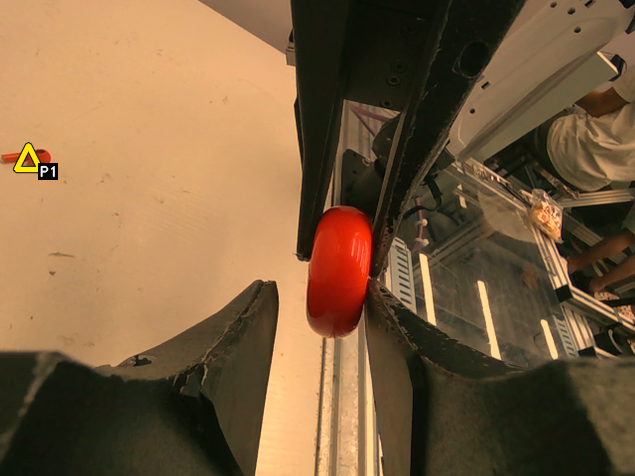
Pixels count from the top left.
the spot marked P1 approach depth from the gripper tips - 0.167 m.
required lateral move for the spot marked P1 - Left.
